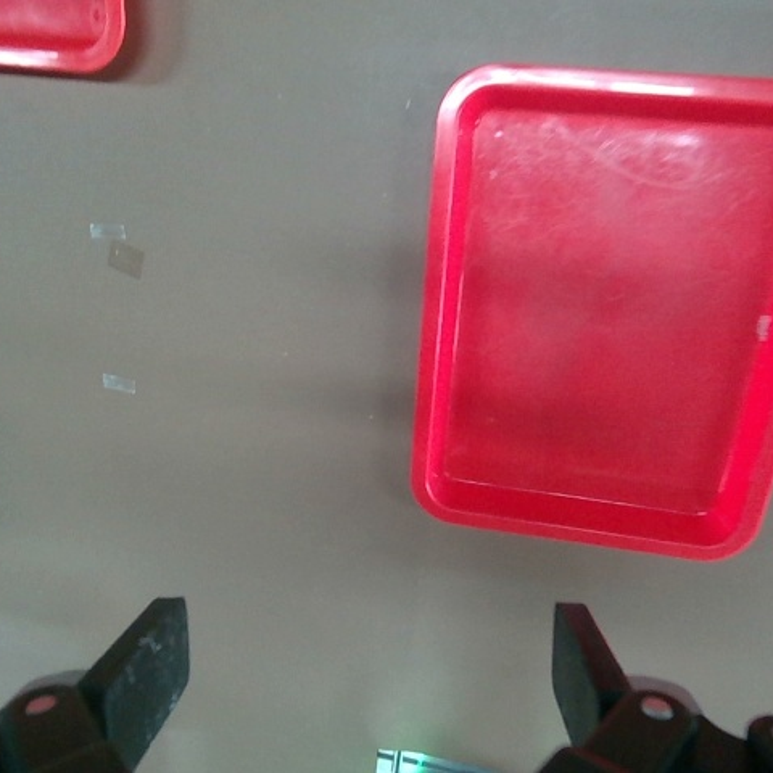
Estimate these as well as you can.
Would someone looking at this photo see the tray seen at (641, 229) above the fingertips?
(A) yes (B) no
(A) yes
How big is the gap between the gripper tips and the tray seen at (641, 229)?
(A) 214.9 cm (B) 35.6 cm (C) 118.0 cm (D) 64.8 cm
(B) 35.6 cm
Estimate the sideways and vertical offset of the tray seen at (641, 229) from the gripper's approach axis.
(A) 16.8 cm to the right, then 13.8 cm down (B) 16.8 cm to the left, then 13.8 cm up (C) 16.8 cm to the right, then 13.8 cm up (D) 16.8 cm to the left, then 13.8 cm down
(C) 16.8 cm to the right, then 13.8 cm up
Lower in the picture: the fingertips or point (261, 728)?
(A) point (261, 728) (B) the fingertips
(A) point (261, 728)
